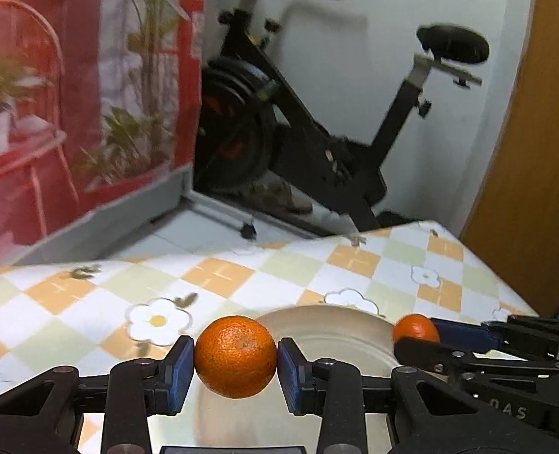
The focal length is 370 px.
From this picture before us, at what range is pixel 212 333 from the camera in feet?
0.475

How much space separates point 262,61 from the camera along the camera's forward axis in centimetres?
111.0

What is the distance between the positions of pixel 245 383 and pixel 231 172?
1237 millimetres

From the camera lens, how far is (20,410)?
6.6 cm

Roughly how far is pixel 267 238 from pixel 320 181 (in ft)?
0.910

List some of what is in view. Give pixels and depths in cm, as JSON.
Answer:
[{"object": "bigger orange", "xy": [235, 356], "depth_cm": 13.8}]

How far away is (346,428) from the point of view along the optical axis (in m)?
0.068

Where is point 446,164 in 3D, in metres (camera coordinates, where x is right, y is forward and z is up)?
(0.621, 1.253, 0.238)

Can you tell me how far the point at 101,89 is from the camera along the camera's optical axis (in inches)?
31.14

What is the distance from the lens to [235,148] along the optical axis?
4.202ft

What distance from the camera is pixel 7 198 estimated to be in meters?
0.645

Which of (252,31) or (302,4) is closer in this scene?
(252,31)

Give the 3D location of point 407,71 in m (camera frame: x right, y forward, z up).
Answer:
(0.461, 1.166, 0.550)

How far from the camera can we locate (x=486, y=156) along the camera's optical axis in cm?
116.6

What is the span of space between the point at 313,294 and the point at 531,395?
0.251 meters

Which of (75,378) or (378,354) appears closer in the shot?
(75,378)

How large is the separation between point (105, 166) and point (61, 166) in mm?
150

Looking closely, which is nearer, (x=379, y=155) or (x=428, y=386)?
(x=428, y=386)
